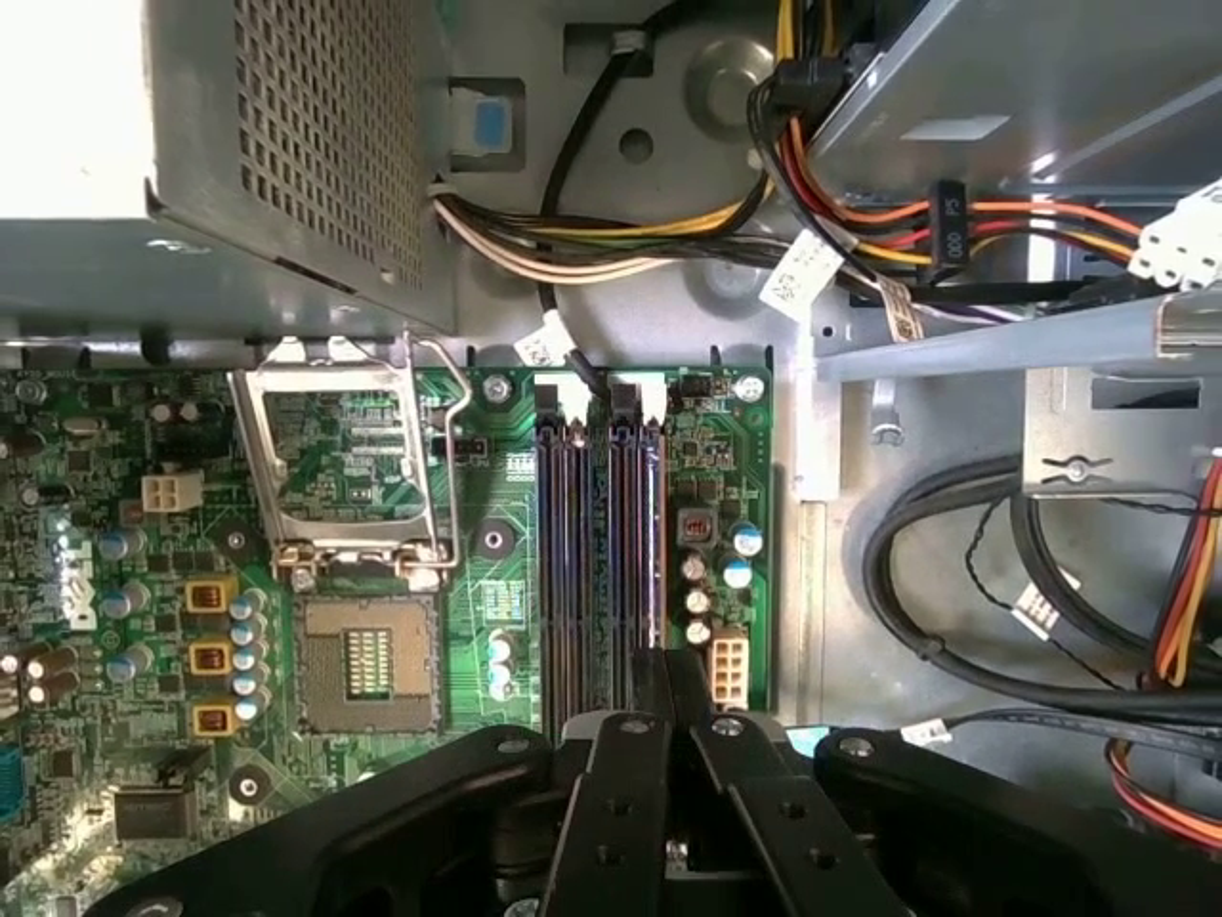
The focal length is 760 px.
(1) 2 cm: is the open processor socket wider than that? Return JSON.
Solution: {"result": true}
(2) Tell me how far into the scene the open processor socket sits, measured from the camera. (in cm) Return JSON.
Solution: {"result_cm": 22.1}
